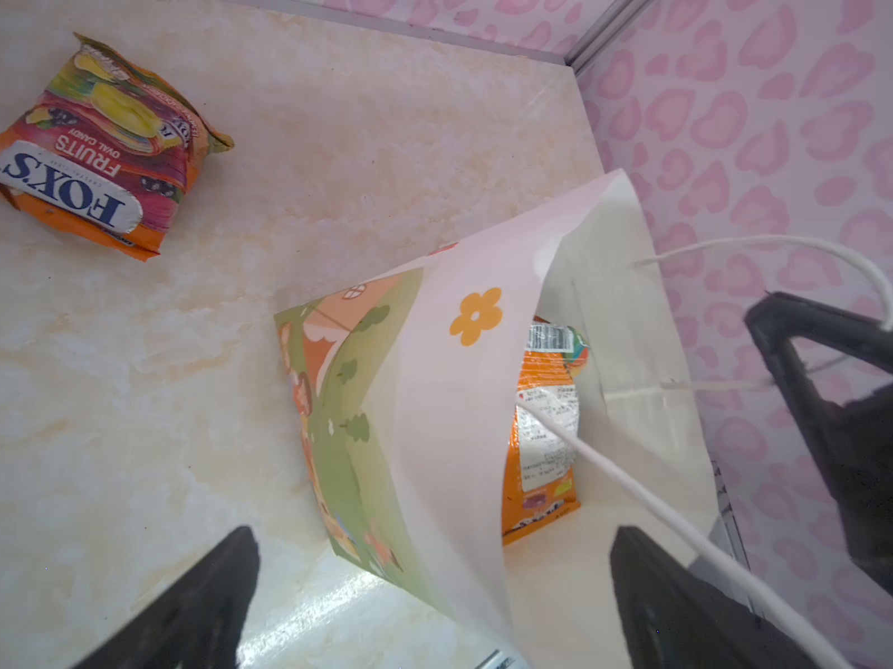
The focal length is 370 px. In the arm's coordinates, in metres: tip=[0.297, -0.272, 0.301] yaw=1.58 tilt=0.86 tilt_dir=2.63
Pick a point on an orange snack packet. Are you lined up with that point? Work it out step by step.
Orange snack packet: at (95, 163)
Where the gripper would land if lowered straight down: (279, 468)
Offset right in the picture ≈ -0.150 m
Offset up in the picture ≈ 0.206 m
Picture right, in the arm's axes = (cos(yaw), sin(yaw)) = (cos(1.58), sin(1.58)) = (-0.009, 1.000)
Picture up, in the arm's axes = (-sin(yaw), cos(yaw)) = (-1.000, -0.009)
Move = offset right * picture right + offset up * picture up = -0.150 * (-0.009, 1.000) + 0.206 * (-1.000, -0.009) = (-0.205, -0.152) m
New position = tip + move = (0.297, -0.272) + (-0.205, -0.152) = (0.092, -0.424) m
Length of the move = sqrt((-0.205)^2 + (-0.152)^2) = 0.255 m
Lined up (within 0.02 m)? 0.255 >= 0.02, so no
